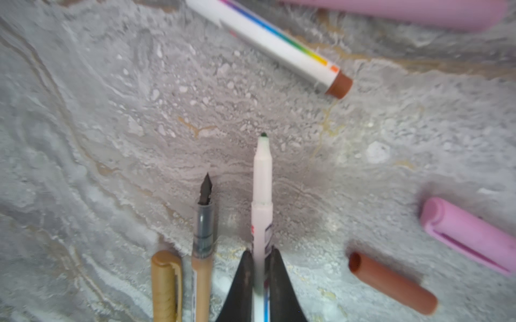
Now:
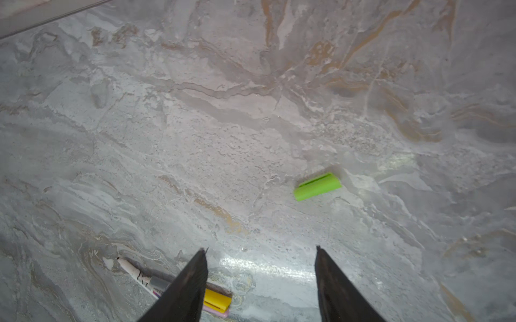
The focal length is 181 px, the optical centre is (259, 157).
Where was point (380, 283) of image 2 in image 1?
out of view
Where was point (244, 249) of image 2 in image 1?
out of view
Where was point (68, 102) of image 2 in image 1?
out of view
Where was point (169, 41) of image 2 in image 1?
out of view
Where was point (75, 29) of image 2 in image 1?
out of view
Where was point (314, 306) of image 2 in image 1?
out of view
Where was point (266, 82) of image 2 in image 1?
out of view
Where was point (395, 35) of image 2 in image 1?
out of view
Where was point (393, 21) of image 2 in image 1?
out of view
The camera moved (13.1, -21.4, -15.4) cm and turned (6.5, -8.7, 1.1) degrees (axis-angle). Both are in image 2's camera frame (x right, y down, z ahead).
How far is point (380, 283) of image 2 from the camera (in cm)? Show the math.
Match in image 1: out of view, so can't triangulate
Depth ≈ 16.8 cm
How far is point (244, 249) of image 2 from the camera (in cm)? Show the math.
Match in image 1: out of view, so can't triangulate
Depth ≈ 20.2 cm
